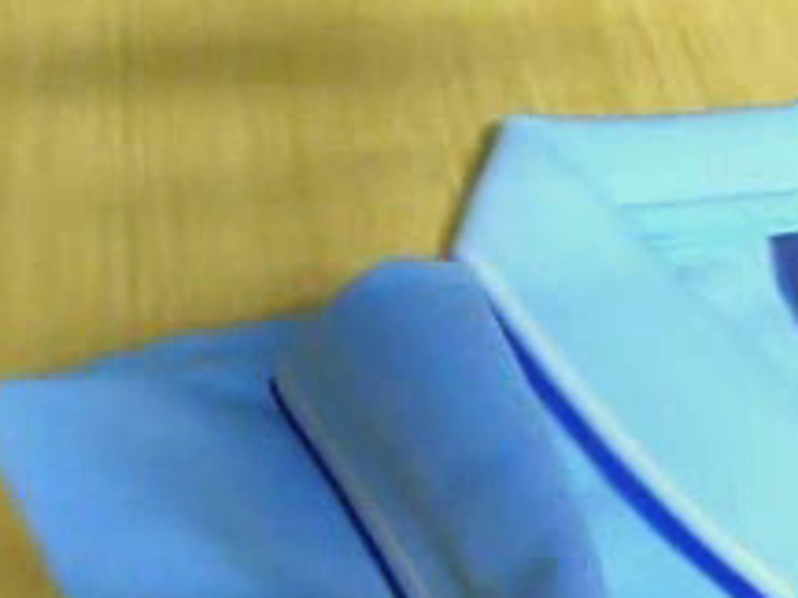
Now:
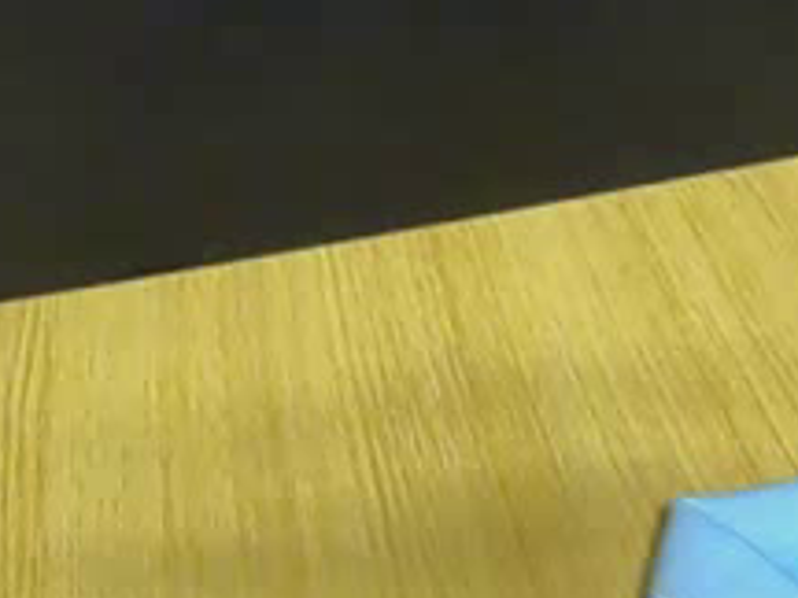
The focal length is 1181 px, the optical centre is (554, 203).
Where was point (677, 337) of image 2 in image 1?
out of view
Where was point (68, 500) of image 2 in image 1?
out of view
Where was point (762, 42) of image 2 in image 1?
out of view
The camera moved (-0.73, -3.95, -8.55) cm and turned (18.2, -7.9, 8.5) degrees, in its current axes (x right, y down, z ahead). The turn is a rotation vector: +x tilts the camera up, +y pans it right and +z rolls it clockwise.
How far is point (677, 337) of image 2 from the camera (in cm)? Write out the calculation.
In image 1: out of view, so can't triangulate
Depth: about 40.4 cm
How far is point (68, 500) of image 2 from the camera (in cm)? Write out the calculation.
In image 1: out of view, so can't triangulate
Depth: about 35.0 cm
